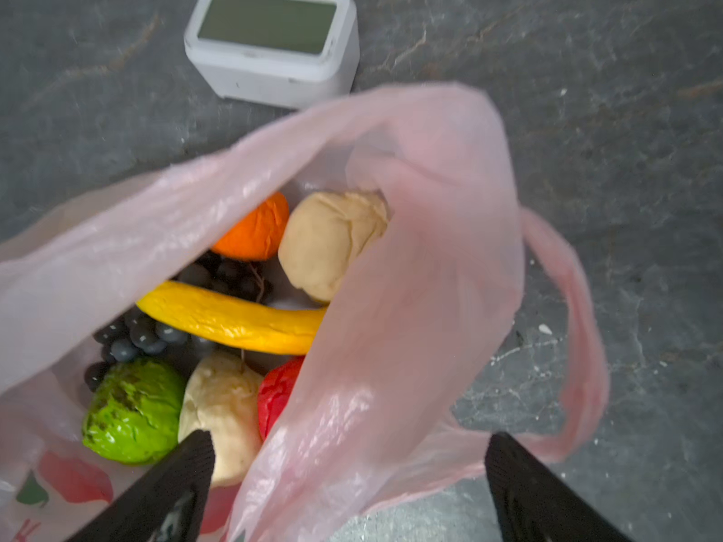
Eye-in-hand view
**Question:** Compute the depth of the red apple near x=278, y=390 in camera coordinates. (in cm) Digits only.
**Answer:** 18.8

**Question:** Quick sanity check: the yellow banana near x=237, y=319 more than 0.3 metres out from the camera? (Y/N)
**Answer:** N

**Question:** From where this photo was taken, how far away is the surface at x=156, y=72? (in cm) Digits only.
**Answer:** 30.5

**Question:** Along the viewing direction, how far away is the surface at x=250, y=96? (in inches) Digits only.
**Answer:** 10.7

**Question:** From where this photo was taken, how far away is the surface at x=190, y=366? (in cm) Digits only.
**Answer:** 24.1

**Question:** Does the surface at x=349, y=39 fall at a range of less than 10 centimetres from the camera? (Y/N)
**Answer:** N

